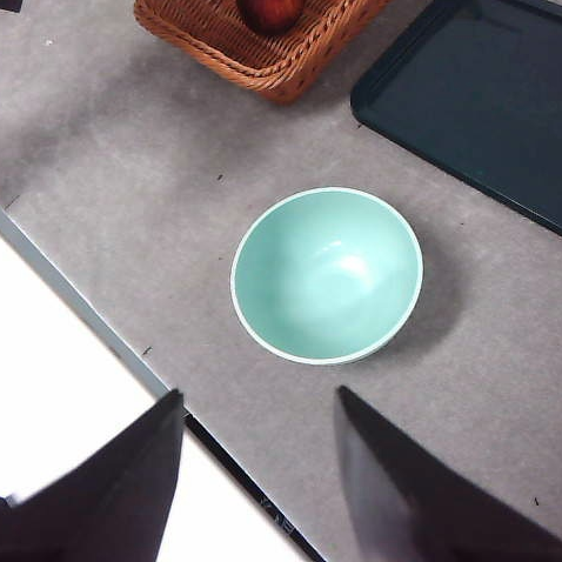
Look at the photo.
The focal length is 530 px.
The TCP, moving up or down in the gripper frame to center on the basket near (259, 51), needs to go 9.0 cm up.
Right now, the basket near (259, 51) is 43.3 cm from the gripper tips.
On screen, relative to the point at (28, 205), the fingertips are lower.
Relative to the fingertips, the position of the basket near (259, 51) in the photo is higher.
